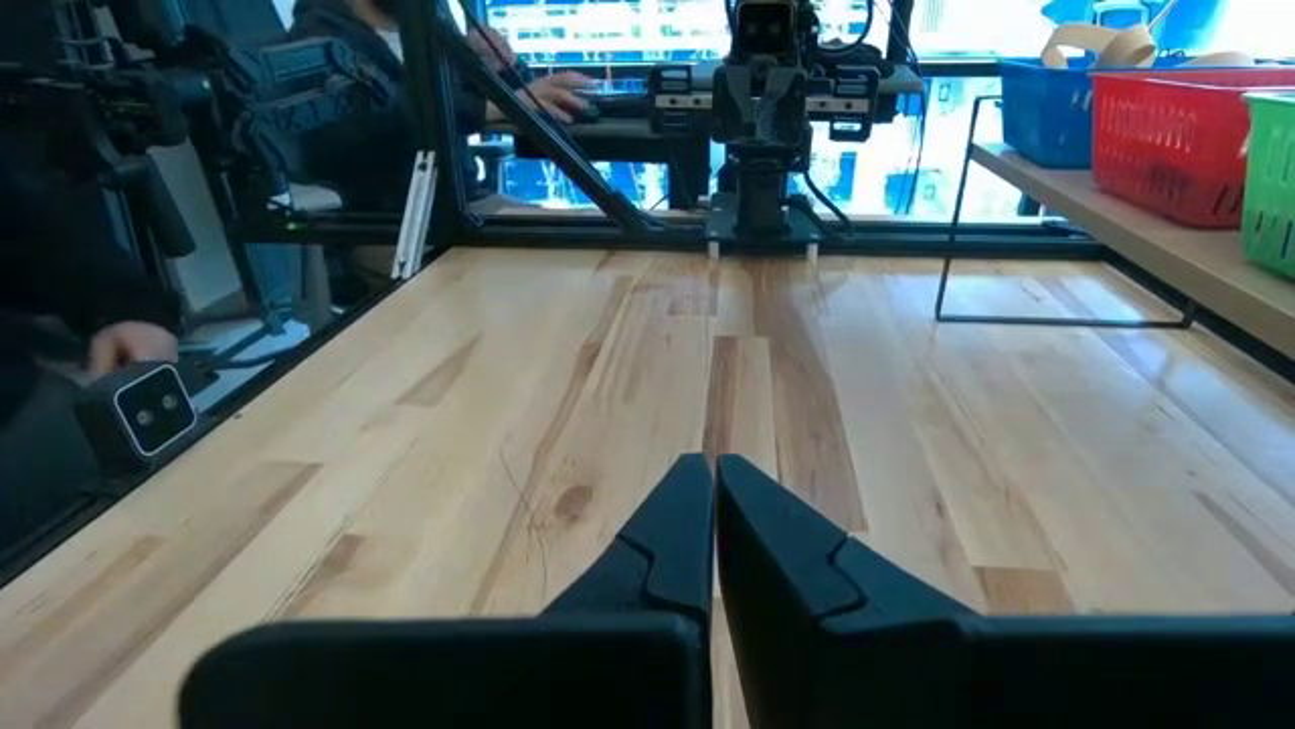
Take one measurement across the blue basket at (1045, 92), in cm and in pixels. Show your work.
Physical size ≈ 6.0 cm
Edges: (1046, 67), (1046, 165)
Size in the image = 165 - 67 = 98 px
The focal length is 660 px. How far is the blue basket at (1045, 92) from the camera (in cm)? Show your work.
Distance = focal length * physical size / size in the image = 660 * 6.0 / 98 = 40.4 cm
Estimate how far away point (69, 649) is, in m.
0.257
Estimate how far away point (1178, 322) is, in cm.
52.7
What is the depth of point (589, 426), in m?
0.396
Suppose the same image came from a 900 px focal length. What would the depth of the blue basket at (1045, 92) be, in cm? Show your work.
Distance = focal length * physical size / size in the image = 900 * 6.0 / 98 = 55.1 cm
